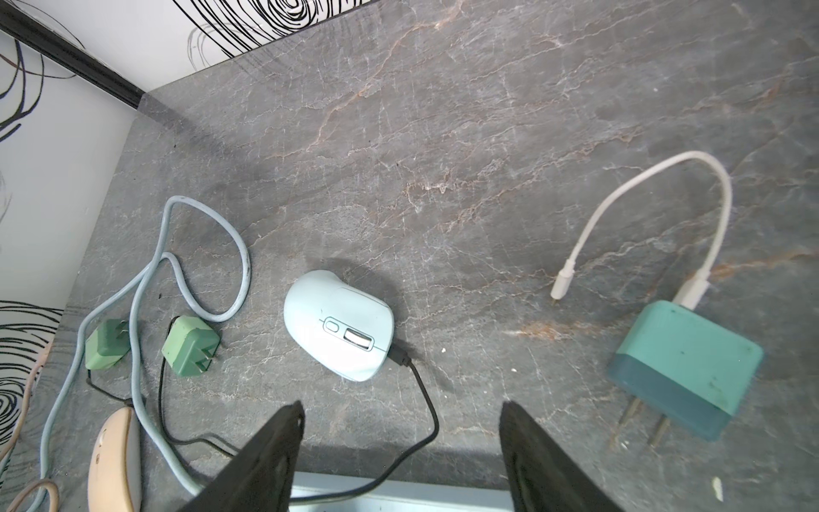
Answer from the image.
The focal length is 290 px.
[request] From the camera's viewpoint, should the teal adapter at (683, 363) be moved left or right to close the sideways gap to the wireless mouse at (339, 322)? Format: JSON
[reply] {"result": "left"}
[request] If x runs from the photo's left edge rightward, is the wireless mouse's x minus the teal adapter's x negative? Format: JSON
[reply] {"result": "yes"}
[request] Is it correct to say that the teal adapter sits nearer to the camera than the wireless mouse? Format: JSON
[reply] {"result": "yes"}
